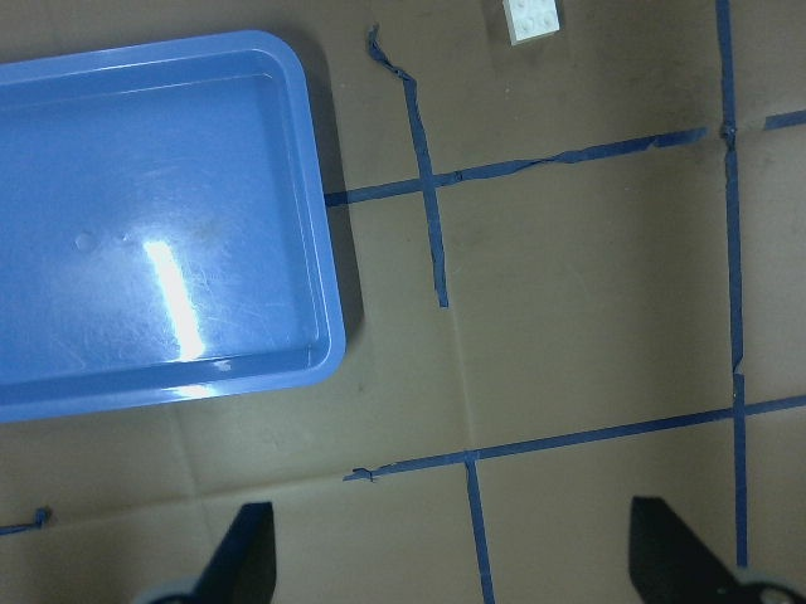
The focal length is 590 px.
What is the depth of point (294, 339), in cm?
48.5
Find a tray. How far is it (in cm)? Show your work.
Position in the image: (169, 276)
Edge pixels: (132, 47), (175, 401)
Span in pixels = sqrt((175 - 132)**2 + (401 - 47)**2) = 357 px
Real span ~ 26.3 cm
Depth = focal length * real span / span in pixels = 590 * 26.3 / 357 = 43.5 cm
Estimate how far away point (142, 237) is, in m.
0.465
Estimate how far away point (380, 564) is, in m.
0.540
